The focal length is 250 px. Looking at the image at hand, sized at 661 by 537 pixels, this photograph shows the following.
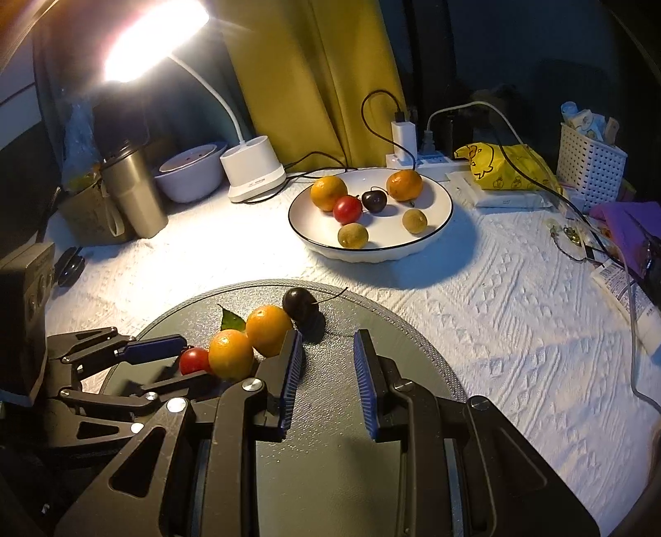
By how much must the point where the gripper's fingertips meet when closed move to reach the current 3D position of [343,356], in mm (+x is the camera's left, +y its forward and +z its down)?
(-10, 37, 22)

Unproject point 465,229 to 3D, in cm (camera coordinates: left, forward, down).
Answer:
(-14.9, 24.5, -4.4)

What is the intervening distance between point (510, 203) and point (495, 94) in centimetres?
32.2

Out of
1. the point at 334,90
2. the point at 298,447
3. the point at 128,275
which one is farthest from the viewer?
the point at 334,90

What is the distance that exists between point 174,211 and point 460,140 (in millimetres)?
508

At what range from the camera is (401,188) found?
0.27 meters

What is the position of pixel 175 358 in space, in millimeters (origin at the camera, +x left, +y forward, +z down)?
(131, 182, 76)

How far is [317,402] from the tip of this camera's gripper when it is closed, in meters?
0.05

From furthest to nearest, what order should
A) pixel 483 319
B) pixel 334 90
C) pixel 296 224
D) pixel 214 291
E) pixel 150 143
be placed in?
pixel 150 143 > pixel 334 90 > pixel 296 224 > pixel 214 291 > pixel 483 319

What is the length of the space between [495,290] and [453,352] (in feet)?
0.24

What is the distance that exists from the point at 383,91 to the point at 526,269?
30.1 centimetres

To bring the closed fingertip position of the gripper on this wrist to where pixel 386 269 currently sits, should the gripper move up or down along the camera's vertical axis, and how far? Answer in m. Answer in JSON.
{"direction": "up", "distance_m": 0.038}

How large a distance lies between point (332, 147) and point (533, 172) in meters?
0.32

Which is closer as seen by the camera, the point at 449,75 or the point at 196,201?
the point at 449,75

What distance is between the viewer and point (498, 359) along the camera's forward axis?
0.14 meters

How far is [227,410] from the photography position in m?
0.07

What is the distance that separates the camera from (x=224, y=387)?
0.513ft

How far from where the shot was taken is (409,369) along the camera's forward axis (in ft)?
0.49

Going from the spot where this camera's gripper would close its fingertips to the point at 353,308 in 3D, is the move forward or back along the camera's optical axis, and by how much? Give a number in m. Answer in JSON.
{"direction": "forward", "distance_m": 0.066}

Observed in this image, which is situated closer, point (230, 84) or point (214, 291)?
point (214, 291)

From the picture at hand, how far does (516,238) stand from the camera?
21.9 centimetres

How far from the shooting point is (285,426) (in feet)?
0.24

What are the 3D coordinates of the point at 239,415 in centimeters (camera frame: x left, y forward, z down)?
(2.6, 6.4, 4.3)

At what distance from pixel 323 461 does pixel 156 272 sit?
0.972ft

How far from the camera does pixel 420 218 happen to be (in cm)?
23.0

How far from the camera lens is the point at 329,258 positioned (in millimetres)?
248

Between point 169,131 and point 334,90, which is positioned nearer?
point 334,90
